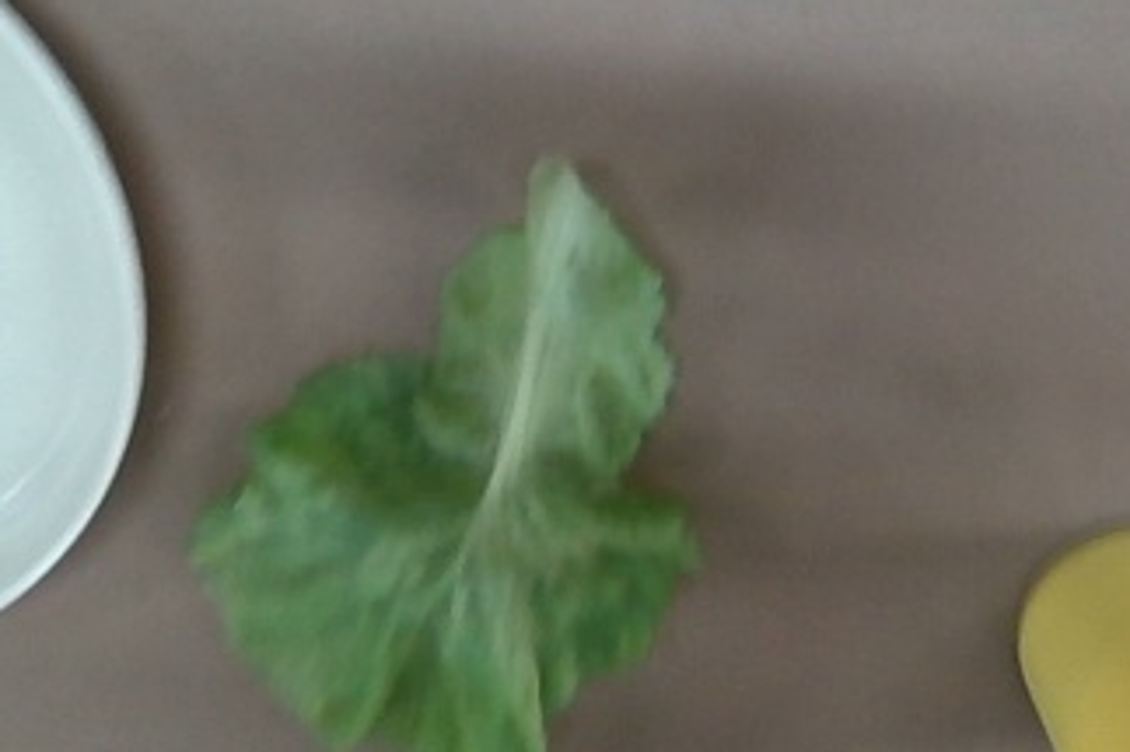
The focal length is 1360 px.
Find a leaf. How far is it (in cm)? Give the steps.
Location: (435, 557)
Endpoints: (357, 361), (631, 660)
Size in the image = √((631 − 357)² + (660 − 361)²) = 406 px
True size ≈ 10.6 cm
Distance from the camera = focal length × true size ÷ size in the image = 1360 × 10.6 ÷ 406 = 35.5 cm
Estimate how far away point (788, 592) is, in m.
0.359
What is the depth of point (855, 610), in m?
0.359
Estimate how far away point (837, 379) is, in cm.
33.9
